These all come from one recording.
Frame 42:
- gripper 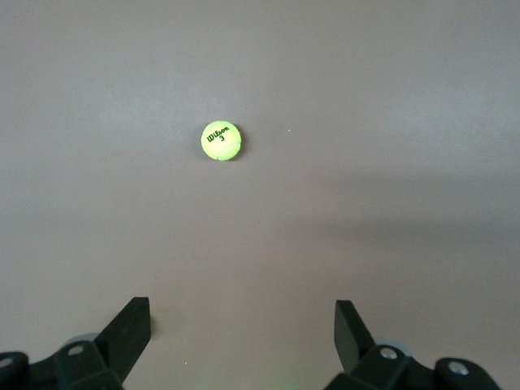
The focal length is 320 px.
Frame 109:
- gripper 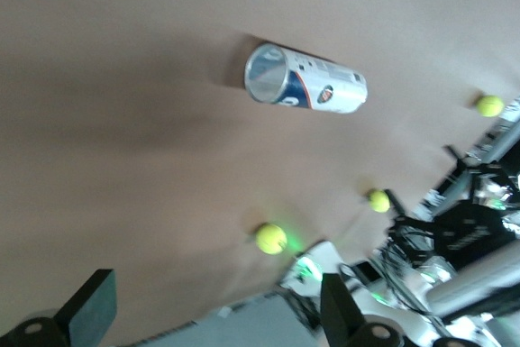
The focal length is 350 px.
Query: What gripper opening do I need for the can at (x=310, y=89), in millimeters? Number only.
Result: 71
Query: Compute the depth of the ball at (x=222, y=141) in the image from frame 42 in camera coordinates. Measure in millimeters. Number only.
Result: 529
